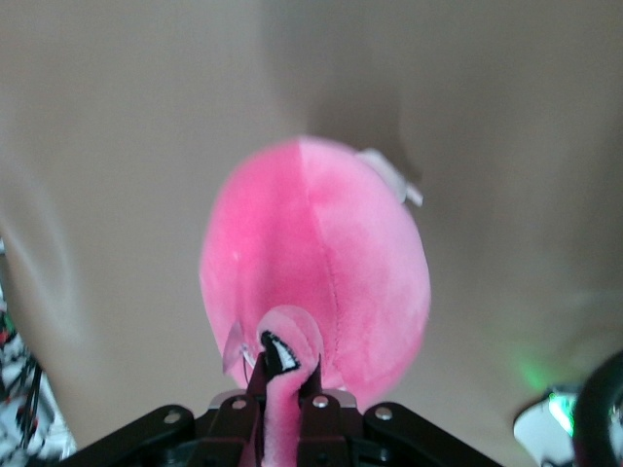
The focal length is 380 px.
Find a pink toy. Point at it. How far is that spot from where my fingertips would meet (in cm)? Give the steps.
Where the fingertips would meet: at (288, 372), depth ≈ 16.4 cm
Pink toy: at (312, 238), depth ≈ 15.4 cm
Forward = object depth - fingertip depth = 15.4 - 16.4 = -1.0 cm
Right of the fingertips ≈ 1.0 cm
Down from the fingertips ≈ -5.8 cm
Total distance = √(forward² + right² + down²) = √((-1.0)² + 1.0² + (-5.8)²) = 6.0 cm
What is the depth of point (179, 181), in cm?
51.8
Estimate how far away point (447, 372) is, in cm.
74.0
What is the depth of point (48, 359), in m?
0.656
